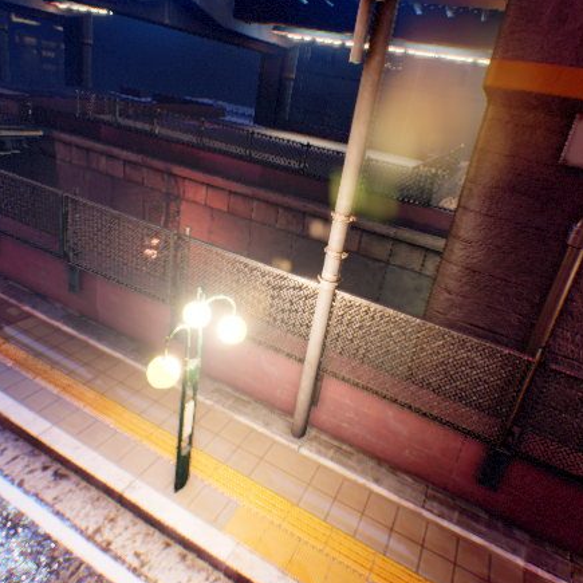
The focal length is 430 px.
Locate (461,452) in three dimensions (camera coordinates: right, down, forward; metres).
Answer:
(2.04, 1.89, 5.31)

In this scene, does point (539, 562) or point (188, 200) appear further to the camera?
point (188, 200)

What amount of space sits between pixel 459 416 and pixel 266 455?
2.46 meters

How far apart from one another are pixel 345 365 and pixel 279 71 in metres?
37.5

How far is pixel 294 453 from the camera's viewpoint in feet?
19.1

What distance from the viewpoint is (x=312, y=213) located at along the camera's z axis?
648 inches

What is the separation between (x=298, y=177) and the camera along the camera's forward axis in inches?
653

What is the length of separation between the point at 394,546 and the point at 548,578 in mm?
1666

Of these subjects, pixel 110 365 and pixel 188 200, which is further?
pixel 188 200

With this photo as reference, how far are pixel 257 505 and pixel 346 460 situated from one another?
52.4 inches

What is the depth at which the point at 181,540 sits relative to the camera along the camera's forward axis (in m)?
4.74

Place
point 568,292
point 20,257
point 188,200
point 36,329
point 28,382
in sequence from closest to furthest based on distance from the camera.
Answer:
point 568,292
point 28,382
point 36,329
point 20,257
point 188,200

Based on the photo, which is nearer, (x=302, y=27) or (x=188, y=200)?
(x=188, y=200)

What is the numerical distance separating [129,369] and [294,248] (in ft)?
37.9

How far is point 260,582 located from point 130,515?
161 centimetres

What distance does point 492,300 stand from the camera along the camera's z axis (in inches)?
235

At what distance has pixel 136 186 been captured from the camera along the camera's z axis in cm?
2035

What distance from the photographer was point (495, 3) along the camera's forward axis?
12788mm

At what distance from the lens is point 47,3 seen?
40603 millimetres

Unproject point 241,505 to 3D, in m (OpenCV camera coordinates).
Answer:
(-0.55, 2.35, 5.05)

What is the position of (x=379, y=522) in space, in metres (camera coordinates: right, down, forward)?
(1.01, 2.58, 5.14)

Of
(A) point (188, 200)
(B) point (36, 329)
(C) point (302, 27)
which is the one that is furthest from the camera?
(C) point (302, 27)

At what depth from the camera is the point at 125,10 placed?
21625 mm
